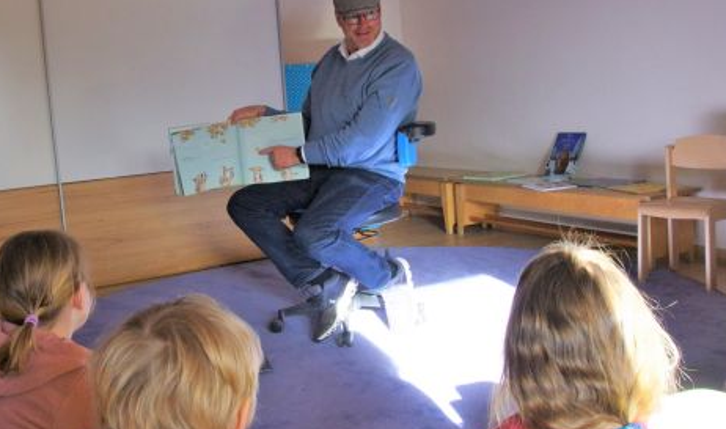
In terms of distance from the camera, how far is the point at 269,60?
5.17 m

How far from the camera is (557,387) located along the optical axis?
4.16ft

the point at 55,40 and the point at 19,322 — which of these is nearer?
the point at 19,322

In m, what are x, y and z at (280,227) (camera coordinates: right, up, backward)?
(-0.34, -0.05, -3.81)

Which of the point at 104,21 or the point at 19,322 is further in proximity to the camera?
the point at 104,21

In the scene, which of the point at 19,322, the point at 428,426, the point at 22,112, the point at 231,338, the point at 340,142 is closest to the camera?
the point at 231,338

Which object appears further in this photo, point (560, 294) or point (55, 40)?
point (55, 40)

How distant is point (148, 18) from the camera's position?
191 inches

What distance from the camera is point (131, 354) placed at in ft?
3.85

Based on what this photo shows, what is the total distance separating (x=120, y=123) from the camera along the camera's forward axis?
485 cm

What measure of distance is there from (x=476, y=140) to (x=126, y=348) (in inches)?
206

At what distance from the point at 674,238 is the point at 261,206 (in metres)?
2.07

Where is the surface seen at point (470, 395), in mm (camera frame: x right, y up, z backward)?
(342, -575, -2953)

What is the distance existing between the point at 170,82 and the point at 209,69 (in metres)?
0.23

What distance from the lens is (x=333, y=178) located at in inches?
146

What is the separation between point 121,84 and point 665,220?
2856 mm

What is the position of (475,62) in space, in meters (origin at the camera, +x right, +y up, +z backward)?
(0.74, 1.00, -6.13)

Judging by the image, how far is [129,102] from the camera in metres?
4.86

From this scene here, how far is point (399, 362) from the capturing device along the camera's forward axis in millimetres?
3315

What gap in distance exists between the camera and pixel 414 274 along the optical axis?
464cm

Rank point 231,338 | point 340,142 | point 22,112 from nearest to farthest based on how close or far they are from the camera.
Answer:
point 231,338
point 340,142
point 22,112

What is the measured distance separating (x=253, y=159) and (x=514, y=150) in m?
2.67

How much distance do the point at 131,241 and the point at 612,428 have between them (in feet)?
13.3
